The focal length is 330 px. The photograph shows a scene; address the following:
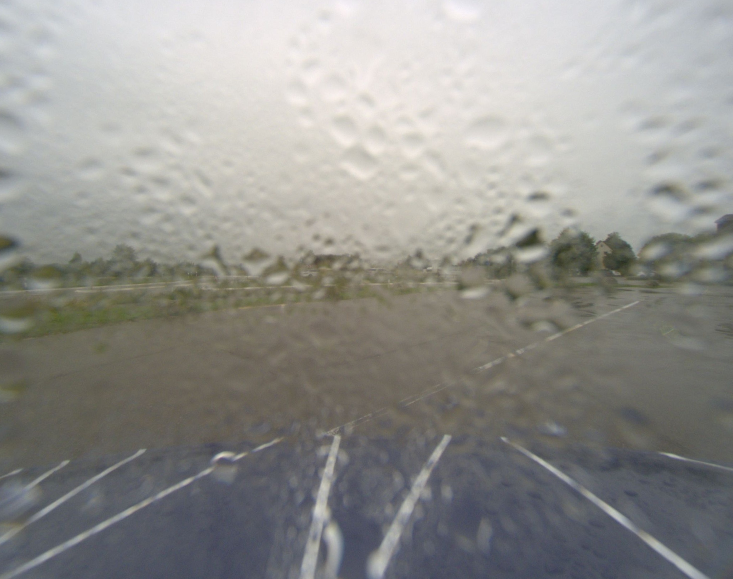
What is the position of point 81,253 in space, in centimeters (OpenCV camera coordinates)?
(-4762, -587, 5005)

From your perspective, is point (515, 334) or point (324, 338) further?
point (515, 334)

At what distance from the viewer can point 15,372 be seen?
455 centimetres

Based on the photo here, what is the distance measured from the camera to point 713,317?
1084 centimetres

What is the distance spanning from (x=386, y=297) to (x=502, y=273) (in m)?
53.8

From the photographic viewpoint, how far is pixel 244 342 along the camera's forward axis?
22.5 feet

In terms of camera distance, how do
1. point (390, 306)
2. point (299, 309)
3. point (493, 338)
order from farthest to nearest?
point (390, 306) > point (299, 309) > point (493, 338)

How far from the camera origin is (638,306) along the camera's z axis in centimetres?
1369

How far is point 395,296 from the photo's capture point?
54.9 feet

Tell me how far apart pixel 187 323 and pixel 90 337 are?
2.24 metres

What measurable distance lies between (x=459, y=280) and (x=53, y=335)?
1692 inches

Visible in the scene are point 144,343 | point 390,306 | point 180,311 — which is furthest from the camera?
point 390,306

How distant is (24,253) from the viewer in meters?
29.3

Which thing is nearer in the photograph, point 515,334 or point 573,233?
point 515,334

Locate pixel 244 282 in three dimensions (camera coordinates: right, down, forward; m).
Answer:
(-13.92, -0.79, 35.82)

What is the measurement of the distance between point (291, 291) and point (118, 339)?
70.9 ft

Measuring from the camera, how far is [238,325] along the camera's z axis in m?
8.58

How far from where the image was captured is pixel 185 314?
29.6ft

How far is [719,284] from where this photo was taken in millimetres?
39502

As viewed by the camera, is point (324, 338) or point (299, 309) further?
point (299, 309)

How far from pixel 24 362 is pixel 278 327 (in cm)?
480

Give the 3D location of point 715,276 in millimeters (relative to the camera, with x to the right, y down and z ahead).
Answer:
(38495, -1541, 39796)

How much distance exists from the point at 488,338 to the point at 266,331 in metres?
5.23
